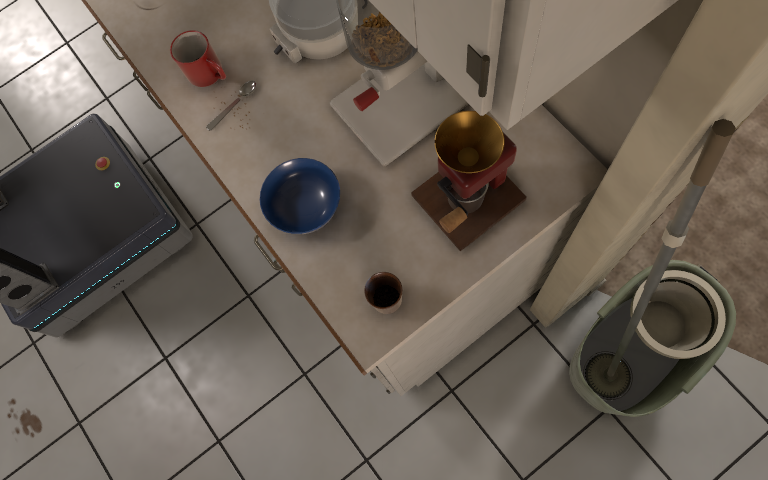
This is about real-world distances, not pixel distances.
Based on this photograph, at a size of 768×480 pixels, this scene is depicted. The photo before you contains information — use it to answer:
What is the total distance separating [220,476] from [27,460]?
0.64 meters

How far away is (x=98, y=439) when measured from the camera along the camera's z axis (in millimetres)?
2075

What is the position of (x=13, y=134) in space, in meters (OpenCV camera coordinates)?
(-1.405, -0.400, 2.467)

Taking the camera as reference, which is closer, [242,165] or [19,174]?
[242,165]

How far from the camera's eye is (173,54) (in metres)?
1.33

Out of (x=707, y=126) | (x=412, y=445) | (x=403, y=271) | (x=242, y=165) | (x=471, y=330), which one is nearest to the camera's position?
(x=707, y=126)

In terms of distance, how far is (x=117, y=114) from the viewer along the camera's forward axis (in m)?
2.45

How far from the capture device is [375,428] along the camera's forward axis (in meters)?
2.01

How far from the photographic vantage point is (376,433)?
78.81 inches

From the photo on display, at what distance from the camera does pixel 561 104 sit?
1266 mm

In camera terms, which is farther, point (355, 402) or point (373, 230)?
point (355, 402)

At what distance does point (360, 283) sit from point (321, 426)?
0.95 metres

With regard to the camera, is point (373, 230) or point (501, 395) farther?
point (501, 395)

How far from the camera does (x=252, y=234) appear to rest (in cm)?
224.8

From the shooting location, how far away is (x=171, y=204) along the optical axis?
2.31 m

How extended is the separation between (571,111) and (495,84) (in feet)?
2.19

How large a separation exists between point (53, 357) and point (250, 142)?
1.31 m

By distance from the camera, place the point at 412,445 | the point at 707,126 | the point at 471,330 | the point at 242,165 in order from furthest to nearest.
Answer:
the point at 412,445
the point at 471,330
the point at 242,165
the point at 707,126

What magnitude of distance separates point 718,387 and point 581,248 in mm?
927

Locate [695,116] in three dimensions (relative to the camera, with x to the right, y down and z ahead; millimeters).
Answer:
(379, -150, 792)

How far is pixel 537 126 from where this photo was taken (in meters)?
1.30

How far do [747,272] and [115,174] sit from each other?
6.649 feet

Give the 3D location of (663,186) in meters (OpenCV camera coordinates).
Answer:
(0.448, -0.086, 1.042)
